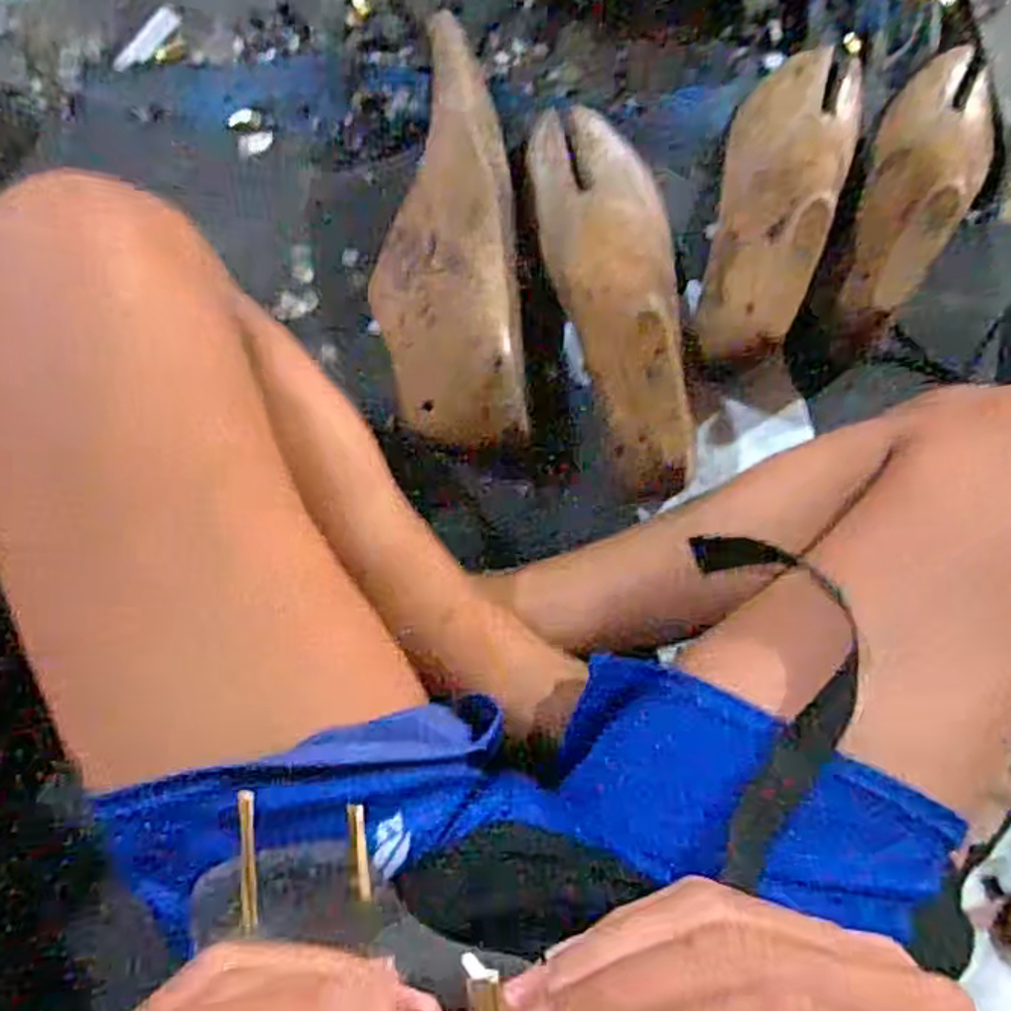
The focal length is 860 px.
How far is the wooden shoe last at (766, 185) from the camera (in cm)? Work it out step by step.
Edges: (819, 44), (729, 362)
Real size ≈ 20.0 cm
Size in pixels = √((819 − 729)² + (362 − 44)²) = 330 px
Distance = focal length × real size ÷ size in pixels = 860 × 20.0 ÷ 330 = 52.1 cm
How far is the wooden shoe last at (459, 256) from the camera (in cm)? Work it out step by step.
Edges: (434, 11), (465, 447)
Real size ≈ 25.7 cm
Size in pixels = √((465 − 434)² + (447 − 11)²) = 437 px
Distance = focal length × real size ÷ size in pixels = 860 × 25.7 ÷ 437 = 50.6 cm
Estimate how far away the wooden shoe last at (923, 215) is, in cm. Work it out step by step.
Edges: (968, 44), (866, 346)
Real size ≈ 19.7 cm
Size in pixels = √((968 − 866)² + (346 − 44)²) = 319 px
Distance = focal length × real size ÷ size in pixels = 860 × 19.7 ÷ 319 = 53.1 cm
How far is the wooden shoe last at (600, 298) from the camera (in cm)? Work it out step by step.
Edges: (583, 106), (648, 492)
Real size ≈ 23.1 cm
Size in pixels = √((648 − 583)² + (492 − 106)²) = 391 px
Distance = focal length × real size ÷ size in pixels = 860 × 23.1 ÷ 391 = 50.8 cm
